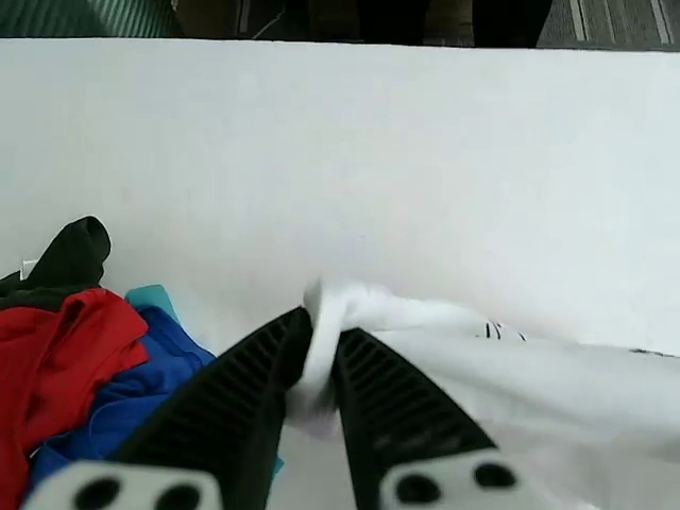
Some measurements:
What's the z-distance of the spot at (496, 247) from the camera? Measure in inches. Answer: Looks like 15.3 in.
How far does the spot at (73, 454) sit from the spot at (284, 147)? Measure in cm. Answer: They're about 28.2 cm apart.
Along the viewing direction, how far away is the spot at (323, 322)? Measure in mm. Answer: Its depth is about 127 mm.
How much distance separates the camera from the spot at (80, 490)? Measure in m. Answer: Close to 0.071 m.
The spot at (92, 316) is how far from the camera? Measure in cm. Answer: It's about 29.8 cm away.
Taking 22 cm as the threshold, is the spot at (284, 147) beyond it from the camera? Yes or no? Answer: Yes
